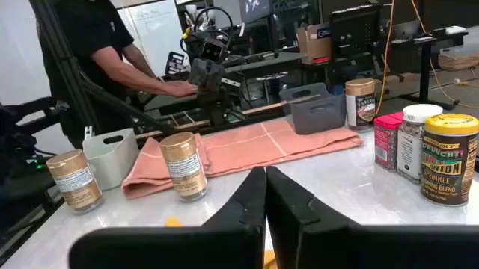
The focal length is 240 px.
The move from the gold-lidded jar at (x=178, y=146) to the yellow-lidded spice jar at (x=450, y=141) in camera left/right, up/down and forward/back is 0.339 m to the right, 0.010 m up and 0.116 m back.
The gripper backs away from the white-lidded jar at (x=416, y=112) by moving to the left.
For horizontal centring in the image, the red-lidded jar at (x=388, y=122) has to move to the left.
